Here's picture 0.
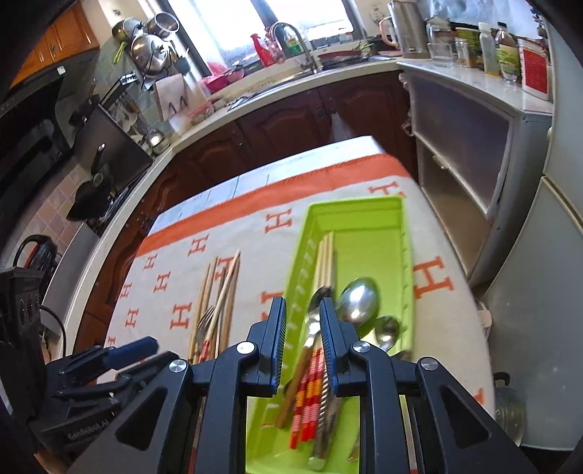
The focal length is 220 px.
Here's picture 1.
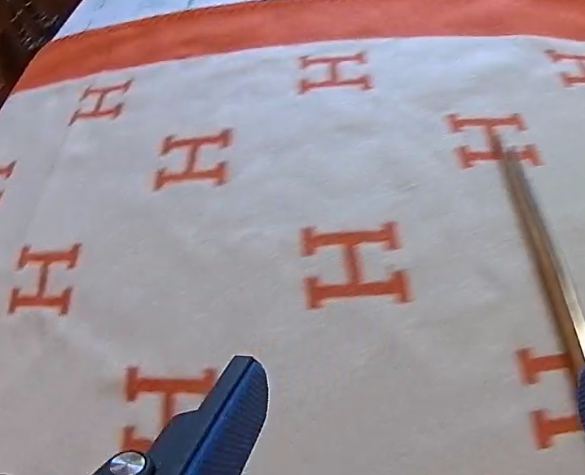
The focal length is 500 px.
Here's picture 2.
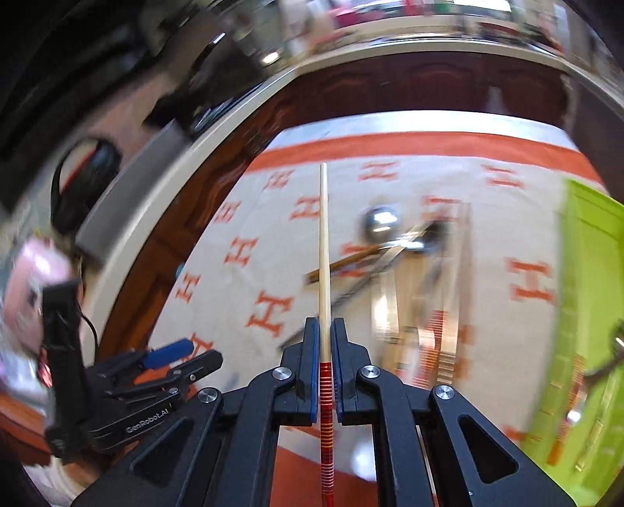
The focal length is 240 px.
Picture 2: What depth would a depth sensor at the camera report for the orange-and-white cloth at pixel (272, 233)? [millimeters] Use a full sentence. From the lens, the orange-and-white cloth at pixel (272, 233) is about 310 millimetres away.
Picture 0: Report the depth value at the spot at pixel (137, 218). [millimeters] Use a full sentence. The distance between the lens and the spot at pixel (137, 218) is 644 millimetres.
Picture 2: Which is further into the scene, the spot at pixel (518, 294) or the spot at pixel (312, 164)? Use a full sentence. Looking at the spot at pixel (518, 294) and the spot at pixel (312, 164), the one further back is the spot at pixel (312, 164).
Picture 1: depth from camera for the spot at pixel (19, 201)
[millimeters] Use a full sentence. By my estimate, the spot at pixel (19, 201) is 302 millimetres from the camera.
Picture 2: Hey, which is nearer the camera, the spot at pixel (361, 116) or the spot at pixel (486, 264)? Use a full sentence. Between the spot at pixel (486, 264) and the spot at pixel (361, 116), the nearer to the camera turns out to be the spot at pixel (486, 264).
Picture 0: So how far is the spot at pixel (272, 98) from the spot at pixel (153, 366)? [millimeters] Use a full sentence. Measured in 3D, the distance from the spot at pixel (272, 98) to the spot at pixel (153, 366) is 927 millimetres.
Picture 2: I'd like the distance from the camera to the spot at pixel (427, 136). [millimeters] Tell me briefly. The depth of the spot at pixel (427, 136) is 311 millimetres.
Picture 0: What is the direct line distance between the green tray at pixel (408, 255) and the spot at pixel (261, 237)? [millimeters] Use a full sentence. The actual distance between the green tray at pixel (408, 255) and the spot at pixel (261, 237) is close to 225 millimetres.
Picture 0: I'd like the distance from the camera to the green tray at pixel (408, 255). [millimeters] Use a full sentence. The green tray at pixel (408, 255) is at a depth of 187 millimetres.
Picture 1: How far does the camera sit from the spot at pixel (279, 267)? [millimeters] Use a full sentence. In camera coordinates, the spot at pixel (279, 267) has a depth of 237 millimetres.
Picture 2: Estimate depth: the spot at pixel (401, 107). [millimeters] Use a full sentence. From the lens, the spot at pixel (401, 107) is about 728 millimetres away.
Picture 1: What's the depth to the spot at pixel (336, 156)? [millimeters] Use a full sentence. The spot at pixel (336, 156) is at a depth of 273 millimetres.
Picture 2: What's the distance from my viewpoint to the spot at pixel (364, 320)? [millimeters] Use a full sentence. By my estimate, the spot at pixel (364, 320) is 203 millimetres from the camera.
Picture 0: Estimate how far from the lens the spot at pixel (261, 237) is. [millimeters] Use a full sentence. The estimated depth of the spot at pixel (261, 237) from the camera is 345 millimetres.
